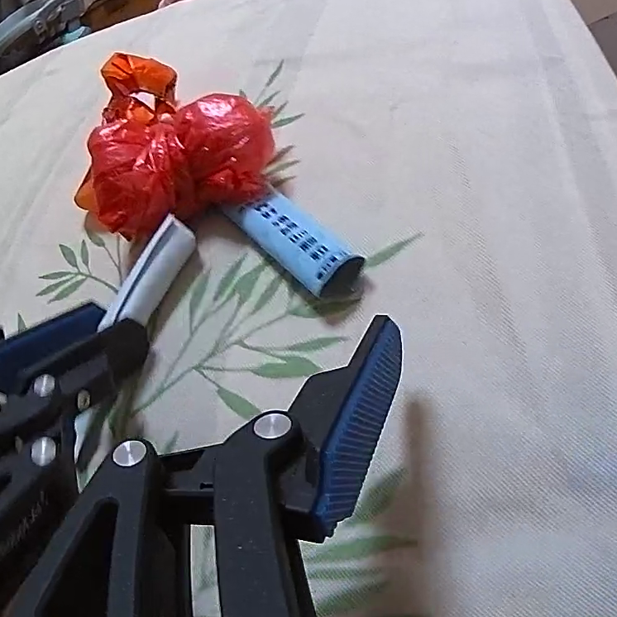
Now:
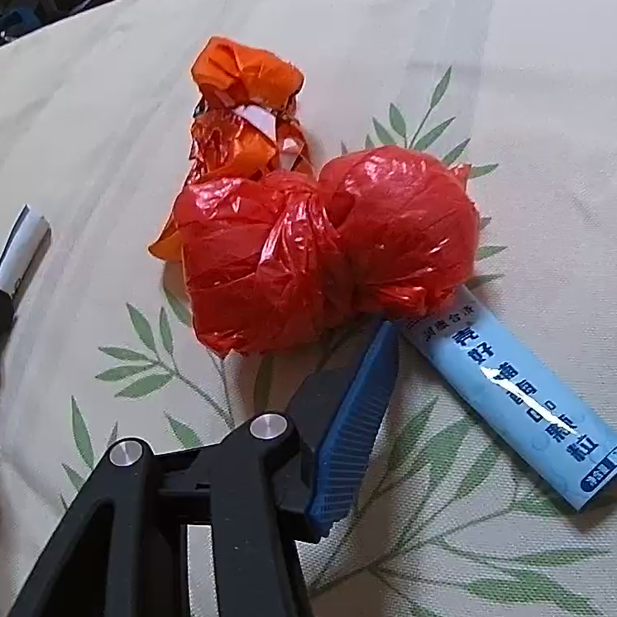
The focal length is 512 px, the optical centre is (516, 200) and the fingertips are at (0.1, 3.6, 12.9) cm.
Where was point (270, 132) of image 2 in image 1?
[151, 104]
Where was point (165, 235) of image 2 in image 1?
[84, 184]
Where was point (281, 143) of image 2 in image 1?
[159, 114]
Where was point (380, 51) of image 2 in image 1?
[236, 56]
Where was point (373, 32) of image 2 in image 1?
[233, 44]
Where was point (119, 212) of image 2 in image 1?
[56, 190]
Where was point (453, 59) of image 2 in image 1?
[286, 54]
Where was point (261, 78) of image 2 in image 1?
[146, 73]
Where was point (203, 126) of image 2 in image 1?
[109, 109]
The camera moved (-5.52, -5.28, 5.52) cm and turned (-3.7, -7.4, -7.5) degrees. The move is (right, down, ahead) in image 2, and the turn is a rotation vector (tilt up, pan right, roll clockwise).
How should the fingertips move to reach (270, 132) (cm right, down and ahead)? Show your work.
In image 1: (151, 104)
Lens distortion: too large to triangulate
Estimated depth ≈ 13.8 cm
Right of the camera ≈ -7.3 cm
Down from the camera ≈ -2.0 cm
From the fingertips = (right, down, depth) - fingertips = (-7.3, -2.0, 13.8) - (0.1, 3.6, 12.9) = (-7.4, -5.6, 0.9) cm
Is that point where the fingertips would close? no
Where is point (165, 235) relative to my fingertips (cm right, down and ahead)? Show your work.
In image 1: (84, 184)
Lens distortion: too large to triangulate
Estimated depth ≈ 13.5 cm
Right of the camera ≈ -11.2 cm
Down from the camera ≈ 1.1 cm
From the fingertips = (right, down, depth) - fingertips = (-11.2, 1.1, 13.5) - (0.1, 3.6, 12.9) = (-11.3, -2.5, 0.6) cm
Is that point where the fingertips would close? no
